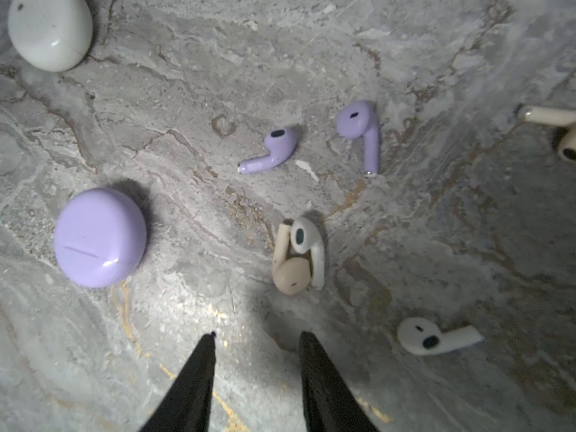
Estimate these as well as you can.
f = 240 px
depth of the white earbud at x=308, y=243 (millimetres): 112
the closed lavender case at x=100, y=238 observed depth (millimetres): 110
Euclidean distance the cream earbud at x=292, y=274 to the closed lavender case at x=100, y=238 (millimetres): 97
est. distance the white earbud at x=308, y=243 to the closed white case at x=49, y=31 (millimetres): 180
est. distance the point at x=81, y=177 to the point at x=107, y=347 (millimetres): 97
the cream earbud at x=292, y=274 camera depth (millimetres): 119
